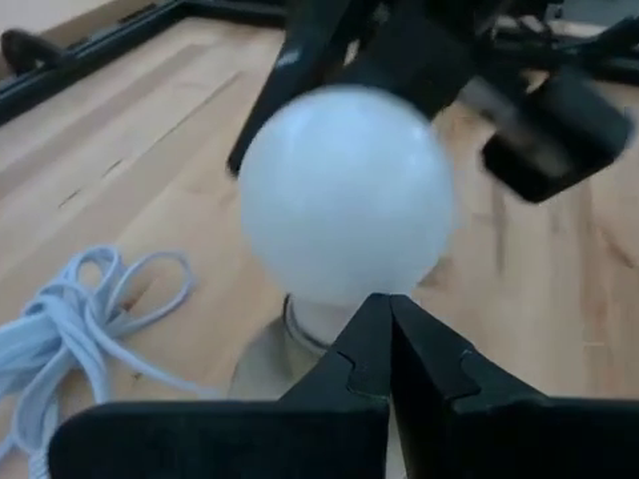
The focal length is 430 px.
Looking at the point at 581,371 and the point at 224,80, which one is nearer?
the point at 581,371

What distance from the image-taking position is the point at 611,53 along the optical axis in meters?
0.452

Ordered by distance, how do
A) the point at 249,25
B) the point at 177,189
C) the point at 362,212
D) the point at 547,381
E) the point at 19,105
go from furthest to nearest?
the point at 249,25, the point at 19,105, the point at 177,189, the point at 547,381, the point at 362,212

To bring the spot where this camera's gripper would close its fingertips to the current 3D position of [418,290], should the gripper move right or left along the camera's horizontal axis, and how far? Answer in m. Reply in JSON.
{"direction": "right", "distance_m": 0.043}

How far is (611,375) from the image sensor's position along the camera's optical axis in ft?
0.711

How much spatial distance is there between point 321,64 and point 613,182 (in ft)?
0.997

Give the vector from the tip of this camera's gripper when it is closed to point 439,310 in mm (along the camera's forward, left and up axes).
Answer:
(142, -53, -22)

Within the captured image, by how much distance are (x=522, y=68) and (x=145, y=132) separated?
414mm

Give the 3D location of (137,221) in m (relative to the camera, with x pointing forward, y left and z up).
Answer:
(0.312, 0.127, 0.012)

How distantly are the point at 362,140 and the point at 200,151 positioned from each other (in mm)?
289

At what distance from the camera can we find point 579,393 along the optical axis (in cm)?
21.1

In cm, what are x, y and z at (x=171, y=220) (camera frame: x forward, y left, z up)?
(31.2, 10.4, 1.3)

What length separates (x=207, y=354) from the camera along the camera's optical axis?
0.236 metres

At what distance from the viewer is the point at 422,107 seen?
156 millimetres

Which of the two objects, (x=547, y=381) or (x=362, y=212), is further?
(x=547, y=381)

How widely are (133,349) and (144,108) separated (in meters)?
0.272

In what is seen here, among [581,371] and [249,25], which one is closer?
[581,371]

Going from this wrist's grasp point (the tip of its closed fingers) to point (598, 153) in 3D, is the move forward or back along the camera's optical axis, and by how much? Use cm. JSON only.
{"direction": "forward", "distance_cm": 4.3}

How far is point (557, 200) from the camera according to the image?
31.8cm

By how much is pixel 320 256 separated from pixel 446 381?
5.7cm

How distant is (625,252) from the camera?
0.279m

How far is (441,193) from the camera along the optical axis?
117 mm

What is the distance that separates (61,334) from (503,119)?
234 mm

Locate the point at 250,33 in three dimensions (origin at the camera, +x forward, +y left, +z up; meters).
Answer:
(0.558, 0.087, 0.262)

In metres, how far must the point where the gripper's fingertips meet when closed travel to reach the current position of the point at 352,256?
0.019

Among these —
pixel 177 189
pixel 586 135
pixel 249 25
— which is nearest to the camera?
pixel 586 135

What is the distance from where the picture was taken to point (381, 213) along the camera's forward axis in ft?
0.359
